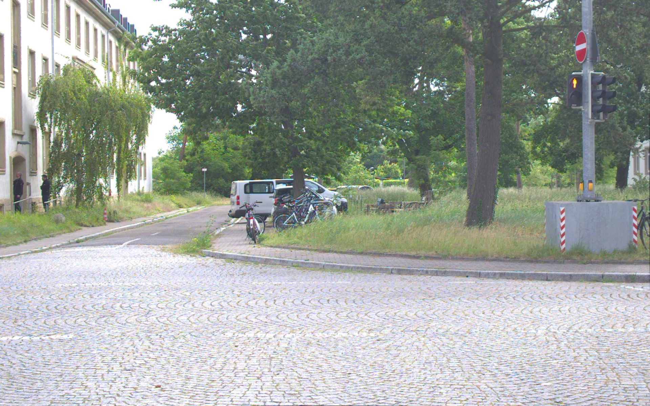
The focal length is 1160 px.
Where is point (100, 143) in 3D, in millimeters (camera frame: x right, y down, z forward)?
(-9836, -2437, 51319)

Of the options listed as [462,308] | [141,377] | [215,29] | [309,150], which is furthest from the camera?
[309,150]

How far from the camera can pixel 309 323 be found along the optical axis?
12453 mm

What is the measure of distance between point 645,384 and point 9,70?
1633 inches

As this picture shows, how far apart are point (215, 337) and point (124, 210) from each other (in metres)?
42.1

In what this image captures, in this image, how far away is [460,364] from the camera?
32.0ft

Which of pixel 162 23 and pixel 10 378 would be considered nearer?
pixel 10 378

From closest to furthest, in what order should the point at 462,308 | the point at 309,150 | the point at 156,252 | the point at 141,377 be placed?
the point at 141,377
the point at 462,308
the point at 156,252
the point at 309,150

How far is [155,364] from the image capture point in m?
9.76

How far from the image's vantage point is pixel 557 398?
823 centimetres

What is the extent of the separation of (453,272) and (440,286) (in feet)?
11.9

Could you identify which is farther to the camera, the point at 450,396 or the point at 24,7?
the point at 24,7

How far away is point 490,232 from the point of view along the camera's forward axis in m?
27.4

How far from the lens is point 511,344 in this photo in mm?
10917

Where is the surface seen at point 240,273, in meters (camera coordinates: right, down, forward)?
(-1.41, 1.28, 19.88)

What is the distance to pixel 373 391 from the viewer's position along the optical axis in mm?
8506

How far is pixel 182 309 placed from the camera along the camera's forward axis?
45.2ft

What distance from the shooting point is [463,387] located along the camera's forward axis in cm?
865

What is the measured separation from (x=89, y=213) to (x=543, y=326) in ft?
114

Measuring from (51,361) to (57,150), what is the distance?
47101mm

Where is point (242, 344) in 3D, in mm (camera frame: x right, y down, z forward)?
(-757, 1372, 10972)

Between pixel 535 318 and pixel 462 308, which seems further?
pixel 462 308

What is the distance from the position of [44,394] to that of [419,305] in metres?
6.59
